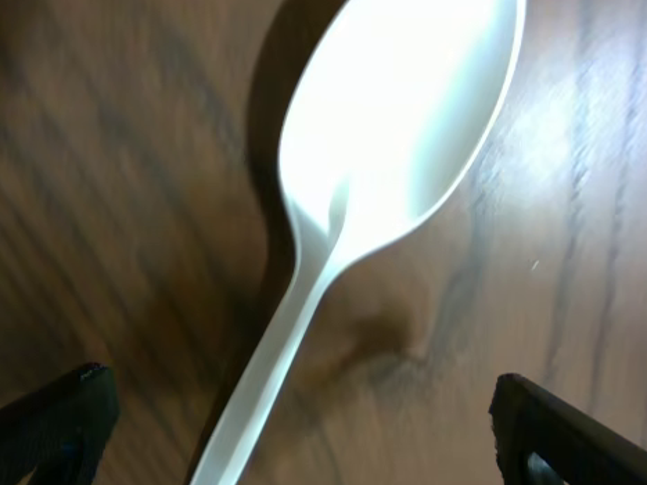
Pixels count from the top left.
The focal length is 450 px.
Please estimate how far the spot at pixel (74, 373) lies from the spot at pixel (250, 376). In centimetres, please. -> ~4.1cm
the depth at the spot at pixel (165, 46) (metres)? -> ~0.083m
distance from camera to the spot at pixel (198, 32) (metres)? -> ~0.083m
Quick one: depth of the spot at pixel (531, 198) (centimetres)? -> ~10.6cm
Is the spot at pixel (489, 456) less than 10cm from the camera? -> no
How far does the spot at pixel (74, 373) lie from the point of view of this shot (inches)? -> ~3.2in
